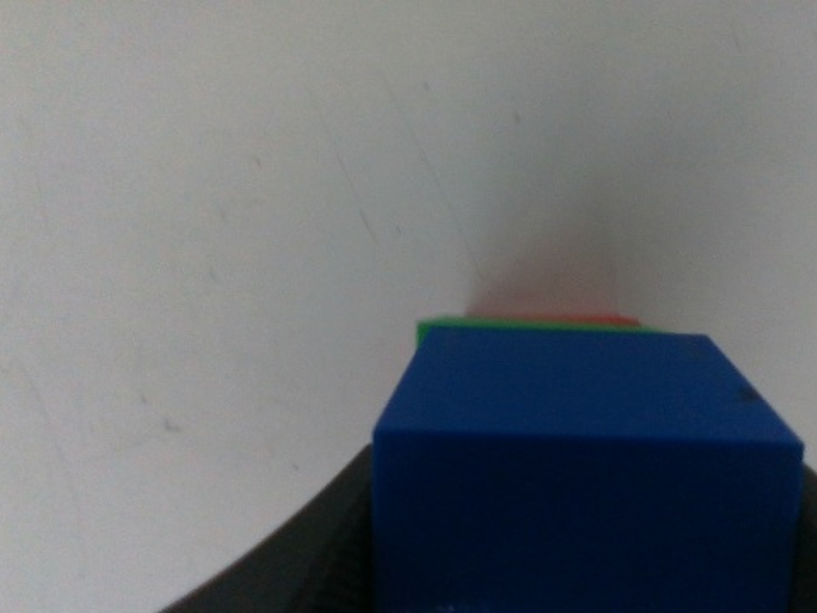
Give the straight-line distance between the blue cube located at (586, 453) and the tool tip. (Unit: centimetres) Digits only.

2.3

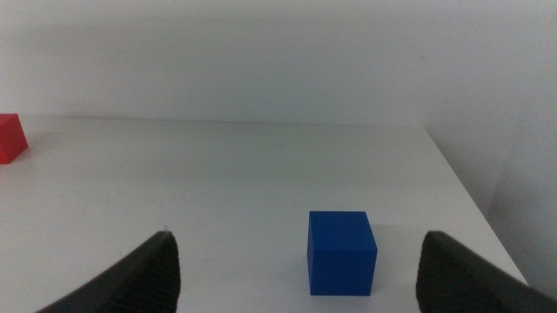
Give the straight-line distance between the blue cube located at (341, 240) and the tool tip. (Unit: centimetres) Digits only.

20.1

